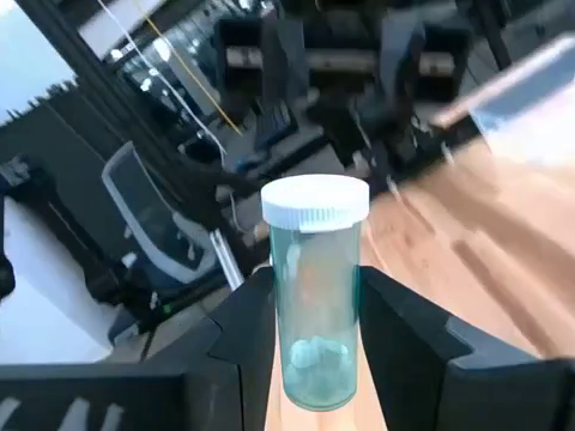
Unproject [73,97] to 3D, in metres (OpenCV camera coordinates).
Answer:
(-1.681, -0.928, 3.004)

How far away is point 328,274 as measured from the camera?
9.4 cm

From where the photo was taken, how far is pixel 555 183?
0.47 m

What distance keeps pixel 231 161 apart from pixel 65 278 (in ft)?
7.23

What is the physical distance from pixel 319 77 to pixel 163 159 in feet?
1.42

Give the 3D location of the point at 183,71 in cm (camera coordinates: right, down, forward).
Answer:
(-93.0, -129.7, 345.6)

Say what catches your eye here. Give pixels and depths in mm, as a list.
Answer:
- medicine bottle (313,299): 96 mm

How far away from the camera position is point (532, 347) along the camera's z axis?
0.34 meters

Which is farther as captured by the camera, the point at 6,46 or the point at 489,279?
the point at 6,46

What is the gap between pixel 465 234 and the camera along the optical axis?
498 millimetres

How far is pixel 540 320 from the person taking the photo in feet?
1.16

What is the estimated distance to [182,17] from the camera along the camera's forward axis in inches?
128.55

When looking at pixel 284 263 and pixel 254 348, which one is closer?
pixel 254 348

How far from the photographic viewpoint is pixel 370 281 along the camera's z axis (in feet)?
0.31

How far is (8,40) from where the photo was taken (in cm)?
284.9

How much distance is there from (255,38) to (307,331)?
0.776ft

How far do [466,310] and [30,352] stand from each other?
3225 mm

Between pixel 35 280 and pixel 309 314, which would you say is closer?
pixel 309 314
